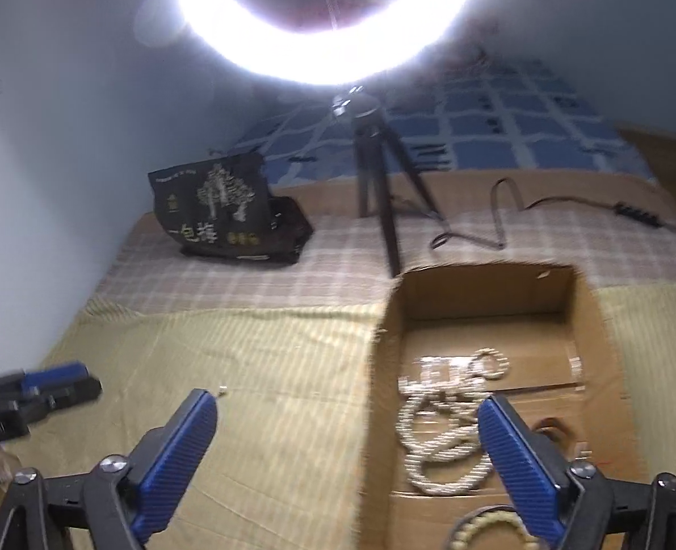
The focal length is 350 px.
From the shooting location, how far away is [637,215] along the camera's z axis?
336 millimetres

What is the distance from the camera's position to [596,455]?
0.179 m

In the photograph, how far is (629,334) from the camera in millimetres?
241

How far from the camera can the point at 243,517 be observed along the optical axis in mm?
229

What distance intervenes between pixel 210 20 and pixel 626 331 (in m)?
0.491

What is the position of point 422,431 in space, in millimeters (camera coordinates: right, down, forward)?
(66, 121, 247)

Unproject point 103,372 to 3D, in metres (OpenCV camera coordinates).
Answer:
(-0.323, 0.128, 0.387)

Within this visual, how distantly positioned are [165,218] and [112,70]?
1.353 ft

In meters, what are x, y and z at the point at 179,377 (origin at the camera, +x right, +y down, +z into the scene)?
(-0.180, 0.113, 0.354)

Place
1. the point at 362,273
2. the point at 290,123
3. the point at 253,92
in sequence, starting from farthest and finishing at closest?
1. the point at 253,92
2. the point at 290,123
3. the point at 362,273

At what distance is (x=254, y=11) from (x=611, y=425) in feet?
1.469

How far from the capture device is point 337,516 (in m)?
0.217

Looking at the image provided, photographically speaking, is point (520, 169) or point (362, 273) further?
point (520, 169)

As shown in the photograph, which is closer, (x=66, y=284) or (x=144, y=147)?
(x=66, y=284)

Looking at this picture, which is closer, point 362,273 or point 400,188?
point 362,273

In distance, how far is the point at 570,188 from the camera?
1.362 feet

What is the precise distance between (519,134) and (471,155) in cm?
14.7

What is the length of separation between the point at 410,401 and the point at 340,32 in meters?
0.324

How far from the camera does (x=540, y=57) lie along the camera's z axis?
3.639 ft

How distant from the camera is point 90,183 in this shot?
21.12 inches

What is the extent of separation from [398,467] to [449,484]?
42 millimetres

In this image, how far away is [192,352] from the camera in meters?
0.374

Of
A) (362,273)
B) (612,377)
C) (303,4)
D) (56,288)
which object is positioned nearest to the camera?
(612,377)
